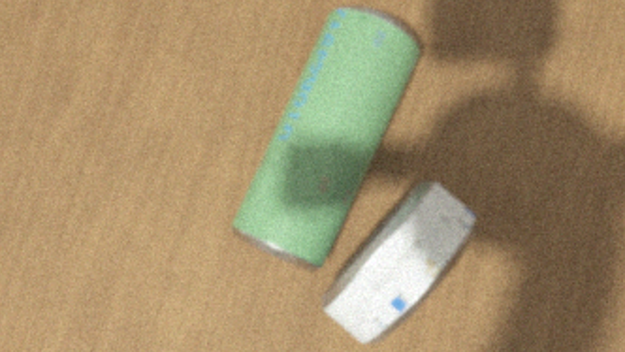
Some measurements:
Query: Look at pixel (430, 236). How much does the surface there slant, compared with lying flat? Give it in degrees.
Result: 21
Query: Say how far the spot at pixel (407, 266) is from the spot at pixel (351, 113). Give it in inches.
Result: 3.4
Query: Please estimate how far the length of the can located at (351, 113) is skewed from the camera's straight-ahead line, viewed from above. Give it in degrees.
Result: 25
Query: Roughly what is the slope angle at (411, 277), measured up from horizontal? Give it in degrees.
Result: 7
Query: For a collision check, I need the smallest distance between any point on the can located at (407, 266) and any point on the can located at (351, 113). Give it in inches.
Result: 0.4
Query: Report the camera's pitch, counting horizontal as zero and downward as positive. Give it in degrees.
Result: 82
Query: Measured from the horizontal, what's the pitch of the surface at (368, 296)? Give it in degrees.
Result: 34
